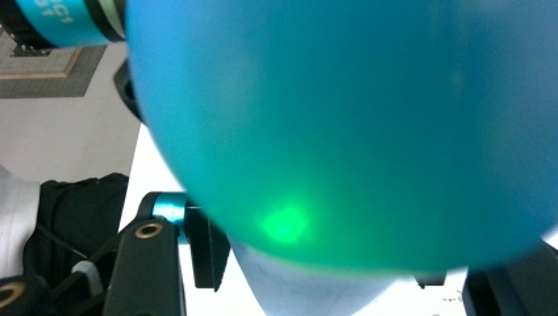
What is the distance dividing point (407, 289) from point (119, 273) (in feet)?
0.641

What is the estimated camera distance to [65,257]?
33.3cm

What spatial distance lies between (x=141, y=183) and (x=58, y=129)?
119.0 cm

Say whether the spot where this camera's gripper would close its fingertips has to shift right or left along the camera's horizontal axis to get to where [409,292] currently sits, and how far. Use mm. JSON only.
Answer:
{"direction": "right", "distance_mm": 81}

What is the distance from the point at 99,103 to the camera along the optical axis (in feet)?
3.994

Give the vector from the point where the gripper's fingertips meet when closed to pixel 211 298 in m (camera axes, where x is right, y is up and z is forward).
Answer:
(-0.058, -0.096, 0.096)

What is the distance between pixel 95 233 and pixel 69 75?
51.78 inches

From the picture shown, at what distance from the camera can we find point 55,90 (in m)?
1.273

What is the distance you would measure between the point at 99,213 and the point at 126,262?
0.372m

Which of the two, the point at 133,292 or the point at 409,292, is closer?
the point at 133,292

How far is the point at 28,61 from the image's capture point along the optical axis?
139.5cm

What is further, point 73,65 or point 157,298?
point 73,65

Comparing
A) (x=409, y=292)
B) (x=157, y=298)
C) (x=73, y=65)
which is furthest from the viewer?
(x=73, y=65)

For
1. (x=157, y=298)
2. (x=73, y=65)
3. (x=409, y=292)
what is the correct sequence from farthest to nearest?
1. (x=73, y=65)
2. (x=409, y=292)
3. (x=157, y=298)

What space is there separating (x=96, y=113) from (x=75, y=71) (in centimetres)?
33.3

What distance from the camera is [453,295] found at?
193 millimetres

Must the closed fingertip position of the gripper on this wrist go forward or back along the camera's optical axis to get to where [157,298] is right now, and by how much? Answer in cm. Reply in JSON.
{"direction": "back", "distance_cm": 5.9}

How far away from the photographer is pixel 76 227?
1.168 feet

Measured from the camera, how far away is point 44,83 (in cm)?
130.1

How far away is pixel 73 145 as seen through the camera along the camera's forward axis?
1.100 metres

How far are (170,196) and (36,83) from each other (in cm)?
166.4

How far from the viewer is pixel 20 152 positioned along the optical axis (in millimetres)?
1101

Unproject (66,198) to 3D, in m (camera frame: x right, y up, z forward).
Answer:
(-0.280, -0.054, 0.375)

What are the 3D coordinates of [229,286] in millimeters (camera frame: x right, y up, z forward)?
(-36, -95, 211)

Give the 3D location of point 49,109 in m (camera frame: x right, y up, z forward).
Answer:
(-0.977, 0.204, 1.210)

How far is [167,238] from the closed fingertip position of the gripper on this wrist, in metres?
0.058
